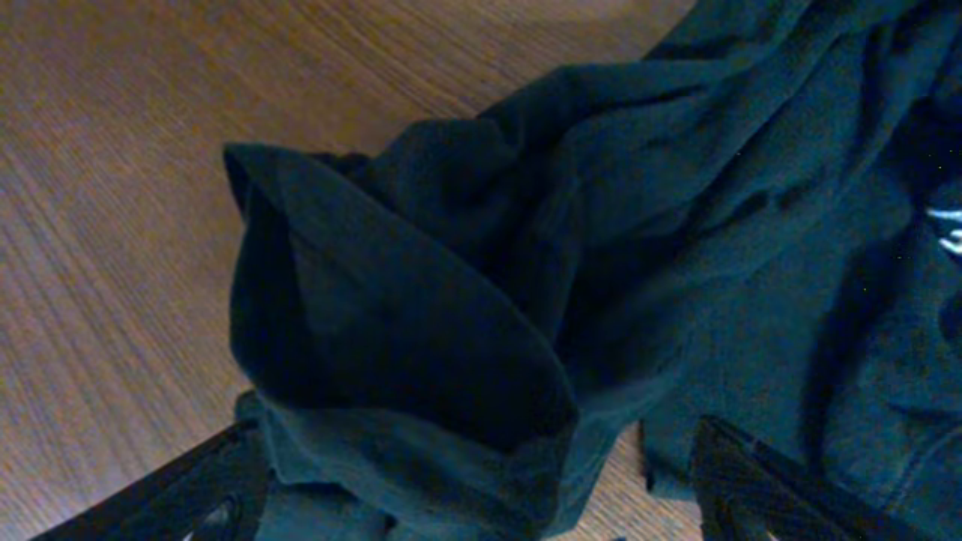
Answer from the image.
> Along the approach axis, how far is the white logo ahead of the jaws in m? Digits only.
0.074
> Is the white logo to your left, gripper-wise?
no
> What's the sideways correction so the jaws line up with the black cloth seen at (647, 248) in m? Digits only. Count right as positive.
+0.054
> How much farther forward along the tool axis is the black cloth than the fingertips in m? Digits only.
0.073
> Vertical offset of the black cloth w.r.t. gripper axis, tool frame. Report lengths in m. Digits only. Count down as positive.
-0.010
